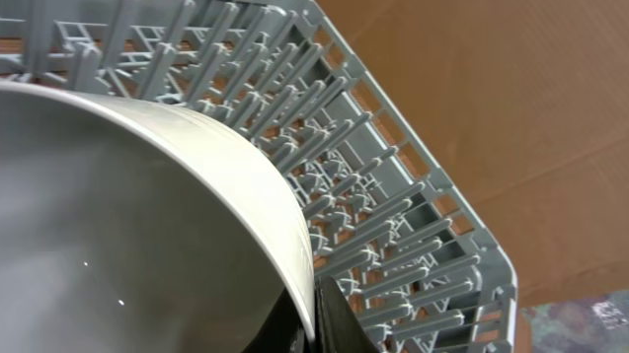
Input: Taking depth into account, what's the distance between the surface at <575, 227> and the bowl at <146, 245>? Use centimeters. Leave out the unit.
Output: 59.1
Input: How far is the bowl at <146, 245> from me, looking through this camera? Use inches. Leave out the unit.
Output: 5.7
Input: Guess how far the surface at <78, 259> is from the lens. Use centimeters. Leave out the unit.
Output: 13.7
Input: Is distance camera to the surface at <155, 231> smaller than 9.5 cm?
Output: no
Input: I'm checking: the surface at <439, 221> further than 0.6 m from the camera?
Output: no
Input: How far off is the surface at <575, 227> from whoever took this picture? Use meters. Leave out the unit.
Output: 0.491
